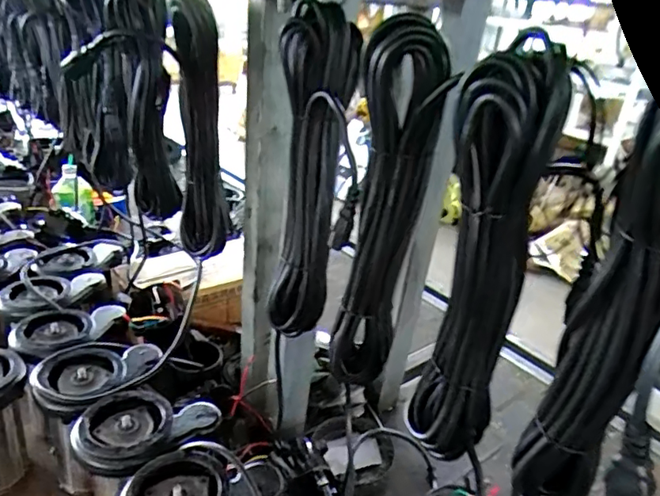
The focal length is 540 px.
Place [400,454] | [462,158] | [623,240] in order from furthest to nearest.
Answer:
[400,454] → [462,158] → [623,240]

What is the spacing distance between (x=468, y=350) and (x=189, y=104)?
50.2cm

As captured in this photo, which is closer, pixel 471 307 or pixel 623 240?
pixel 623 240

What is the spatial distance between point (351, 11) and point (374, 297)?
294 millimetres

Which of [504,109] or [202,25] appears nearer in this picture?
[504,109]

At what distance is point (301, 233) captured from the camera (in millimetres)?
616

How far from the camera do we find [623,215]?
1.054ft

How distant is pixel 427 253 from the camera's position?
83.7 centimetres

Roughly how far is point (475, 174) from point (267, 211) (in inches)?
15.05

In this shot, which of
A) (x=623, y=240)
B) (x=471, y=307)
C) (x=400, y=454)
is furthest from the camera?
(x=400, y=454)

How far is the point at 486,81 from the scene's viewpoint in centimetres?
35.2

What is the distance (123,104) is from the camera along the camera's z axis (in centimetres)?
85.0

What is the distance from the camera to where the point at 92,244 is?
1057 millimetres

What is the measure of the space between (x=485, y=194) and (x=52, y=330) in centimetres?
70.6

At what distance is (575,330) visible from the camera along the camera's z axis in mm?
371

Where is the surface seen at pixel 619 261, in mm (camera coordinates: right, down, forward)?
(178, 8, 333)

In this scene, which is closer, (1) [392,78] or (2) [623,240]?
(2) [623,240]

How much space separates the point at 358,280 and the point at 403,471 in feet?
1.478

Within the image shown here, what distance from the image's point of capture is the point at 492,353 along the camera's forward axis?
44.6 centimetres

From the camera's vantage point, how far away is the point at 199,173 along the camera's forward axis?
2.373 ft

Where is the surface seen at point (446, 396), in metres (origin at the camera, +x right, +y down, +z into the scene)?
(0.100, 0.128, 0.466)

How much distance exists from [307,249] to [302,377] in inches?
11.36

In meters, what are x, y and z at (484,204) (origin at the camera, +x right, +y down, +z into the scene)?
(0.109, -0.030, 0.380)
